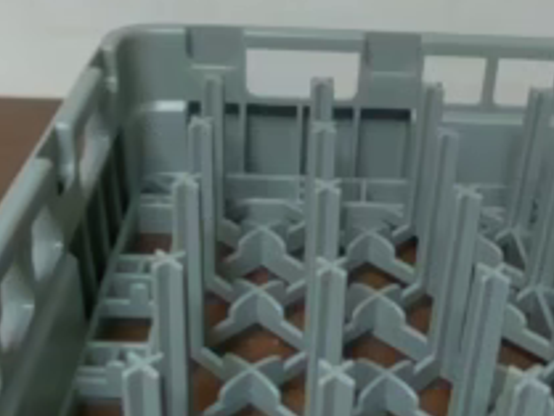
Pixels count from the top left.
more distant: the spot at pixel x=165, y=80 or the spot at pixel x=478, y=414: the spot at pixel x=165, y=80
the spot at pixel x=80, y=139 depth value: 0.358 metres
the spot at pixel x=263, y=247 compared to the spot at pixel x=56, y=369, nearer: the spot at pixel x=56, y=369
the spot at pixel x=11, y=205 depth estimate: 0.286 metres
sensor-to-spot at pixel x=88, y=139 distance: 0.370 metres
